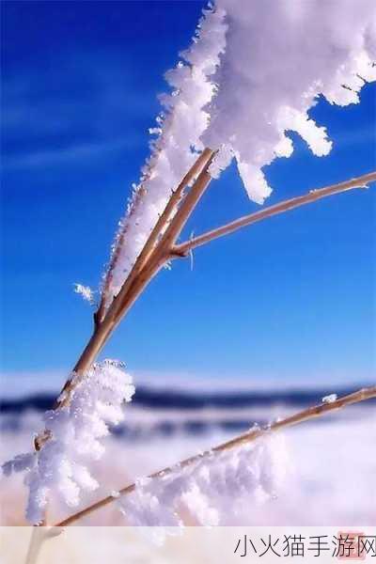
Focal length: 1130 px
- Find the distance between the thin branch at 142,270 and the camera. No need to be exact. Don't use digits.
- Two hundred eighty-one millimetres.
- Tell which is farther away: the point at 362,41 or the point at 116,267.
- The point at 116,267.
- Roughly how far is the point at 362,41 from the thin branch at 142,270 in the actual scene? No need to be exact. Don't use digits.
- Seventy-nine millimetres.
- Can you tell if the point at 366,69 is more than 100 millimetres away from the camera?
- Yep.
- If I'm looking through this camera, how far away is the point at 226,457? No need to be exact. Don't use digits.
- Two hundred seventy-six millimetres.
